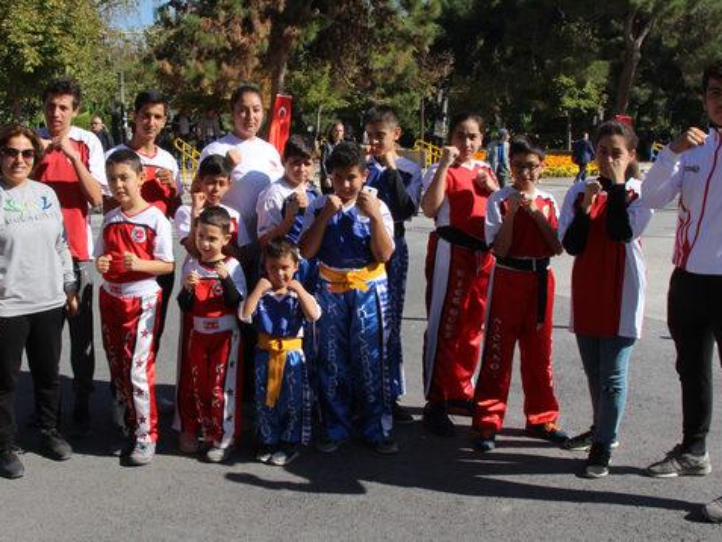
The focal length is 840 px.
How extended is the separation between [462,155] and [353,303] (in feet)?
3.70

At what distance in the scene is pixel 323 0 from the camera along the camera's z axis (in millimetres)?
24413

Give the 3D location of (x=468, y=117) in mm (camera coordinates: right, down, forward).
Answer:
(616, -883, 4862)

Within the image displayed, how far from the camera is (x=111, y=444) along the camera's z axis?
461cm

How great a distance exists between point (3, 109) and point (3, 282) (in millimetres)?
26591

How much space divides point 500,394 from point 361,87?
25.2 metres

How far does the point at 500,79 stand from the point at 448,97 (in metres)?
5.40

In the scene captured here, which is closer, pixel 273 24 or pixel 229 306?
pixel 229 306

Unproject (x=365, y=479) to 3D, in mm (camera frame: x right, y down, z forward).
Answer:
(22, 1028, 4154)

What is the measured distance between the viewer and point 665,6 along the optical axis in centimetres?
3012

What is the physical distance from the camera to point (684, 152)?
386 centimetres

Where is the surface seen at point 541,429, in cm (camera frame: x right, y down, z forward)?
(101, 89, 477)

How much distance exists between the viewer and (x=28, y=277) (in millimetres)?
4073

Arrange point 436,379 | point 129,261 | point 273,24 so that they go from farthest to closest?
point 273,24 → point 436,379 → point 129,261

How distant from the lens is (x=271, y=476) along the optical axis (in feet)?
13.7

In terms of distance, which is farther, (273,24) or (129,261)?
(273,24)

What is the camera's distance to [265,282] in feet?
13.9

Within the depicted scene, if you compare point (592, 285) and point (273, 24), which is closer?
point (592, 285)

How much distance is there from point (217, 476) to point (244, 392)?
0.76 m

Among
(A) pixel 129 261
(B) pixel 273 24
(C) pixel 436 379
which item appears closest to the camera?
(A) pixel 129 261

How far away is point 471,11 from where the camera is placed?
36602 millimetres

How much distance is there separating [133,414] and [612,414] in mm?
2403

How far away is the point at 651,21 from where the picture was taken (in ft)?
105
